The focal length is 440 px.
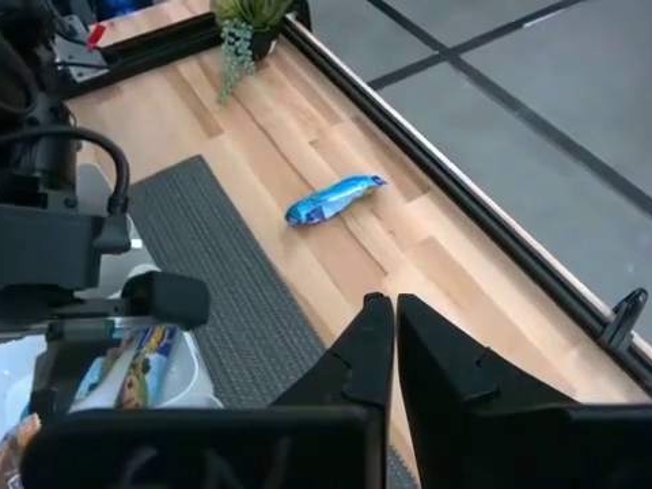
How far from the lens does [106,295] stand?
0.46 meters

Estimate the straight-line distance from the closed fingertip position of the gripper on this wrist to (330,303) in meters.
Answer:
0.38

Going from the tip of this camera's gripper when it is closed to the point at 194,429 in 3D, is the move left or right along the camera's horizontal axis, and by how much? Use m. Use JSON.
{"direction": "left", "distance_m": 0.029}

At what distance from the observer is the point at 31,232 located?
0.667 ft

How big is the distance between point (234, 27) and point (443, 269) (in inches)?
18.77

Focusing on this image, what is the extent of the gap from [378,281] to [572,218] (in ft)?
4.37

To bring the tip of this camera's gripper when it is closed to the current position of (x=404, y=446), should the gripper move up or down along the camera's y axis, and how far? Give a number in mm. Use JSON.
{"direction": "down", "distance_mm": 164}

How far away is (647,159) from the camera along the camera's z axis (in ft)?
5.42

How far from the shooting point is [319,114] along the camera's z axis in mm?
646

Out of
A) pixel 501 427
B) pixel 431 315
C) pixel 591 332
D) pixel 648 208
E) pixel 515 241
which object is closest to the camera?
pixel 501 427

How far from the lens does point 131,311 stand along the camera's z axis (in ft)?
0.85

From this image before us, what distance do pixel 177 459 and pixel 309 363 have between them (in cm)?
42.2

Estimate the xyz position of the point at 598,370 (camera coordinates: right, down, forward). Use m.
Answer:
(0.267, 0.124, 0.414)

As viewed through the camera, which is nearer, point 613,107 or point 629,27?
point 613,107

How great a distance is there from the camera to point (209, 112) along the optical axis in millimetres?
664

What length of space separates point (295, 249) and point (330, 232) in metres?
0.05

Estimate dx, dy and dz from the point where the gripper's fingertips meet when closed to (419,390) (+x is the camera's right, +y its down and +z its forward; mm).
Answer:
(-1, 10, -25)

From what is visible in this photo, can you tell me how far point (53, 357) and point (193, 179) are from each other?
392mm

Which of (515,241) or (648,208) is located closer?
(515,241)

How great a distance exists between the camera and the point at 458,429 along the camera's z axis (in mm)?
63

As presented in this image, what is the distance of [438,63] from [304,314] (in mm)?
1916

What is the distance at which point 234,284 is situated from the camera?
0.50 metres

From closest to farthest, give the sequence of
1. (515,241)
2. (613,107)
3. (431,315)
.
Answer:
(431,315)
(515,241)
(613,107)

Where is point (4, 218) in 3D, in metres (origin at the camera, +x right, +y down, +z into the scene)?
(-0.139, -0.012, 0.202)

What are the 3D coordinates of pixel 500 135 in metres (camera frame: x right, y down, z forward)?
(0.720, -0.451, 1.773)

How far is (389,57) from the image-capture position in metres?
2.10

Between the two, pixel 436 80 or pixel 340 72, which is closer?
pixel 340 72
